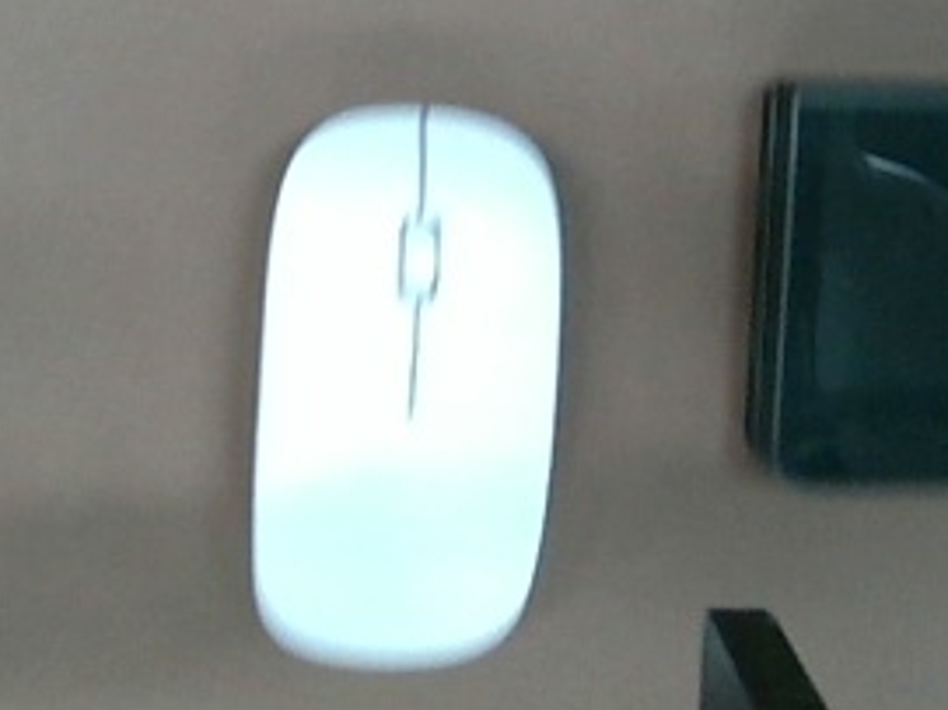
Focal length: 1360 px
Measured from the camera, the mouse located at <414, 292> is 25.7 cm away.
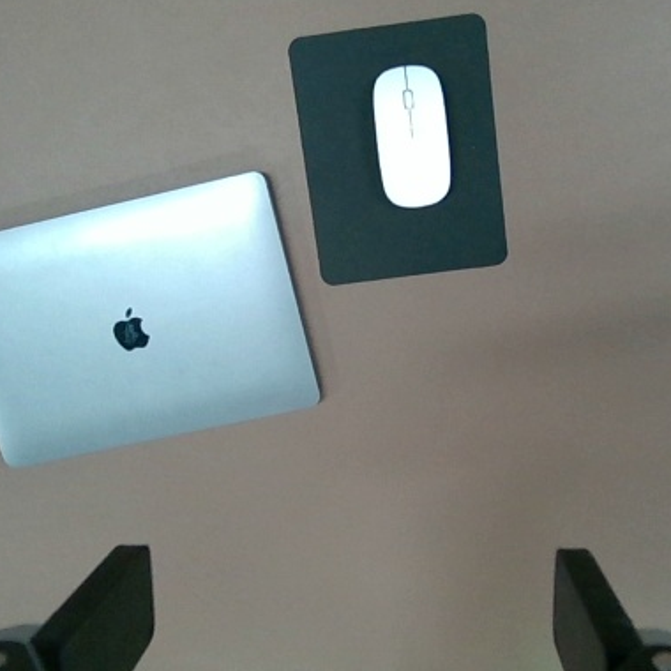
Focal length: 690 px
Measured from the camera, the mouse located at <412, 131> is 56.1 cm away.
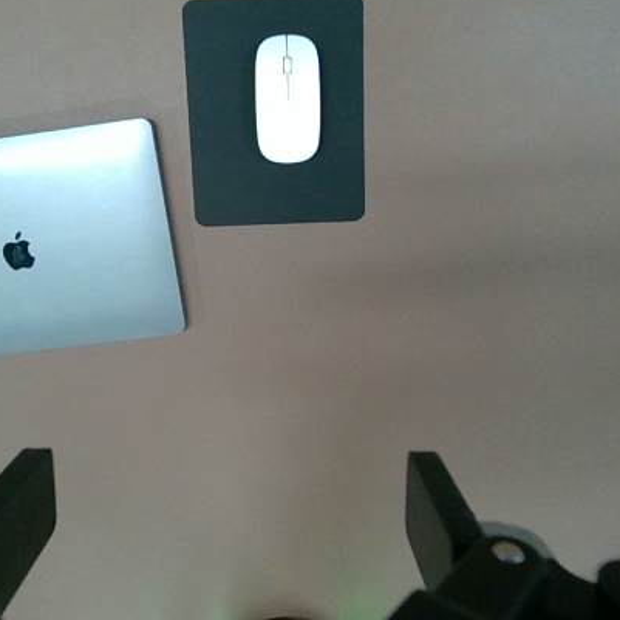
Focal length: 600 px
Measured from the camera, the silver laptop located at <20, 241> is 58.3 cm away.
